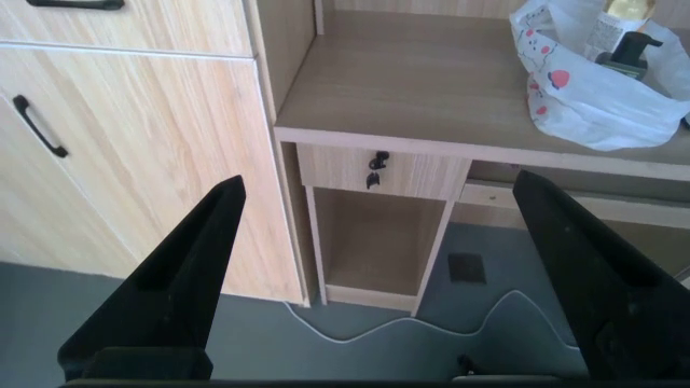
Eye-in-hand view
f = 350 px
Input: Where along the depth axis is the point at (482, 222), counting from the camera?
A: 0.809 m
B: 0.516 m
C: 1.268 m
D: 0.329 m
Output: C
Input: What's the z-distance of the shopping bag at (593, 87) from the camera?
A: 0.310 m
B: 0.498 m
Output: B
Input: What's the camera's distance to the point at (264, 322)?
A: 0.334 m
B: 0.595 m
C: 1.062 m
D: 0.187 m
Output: C
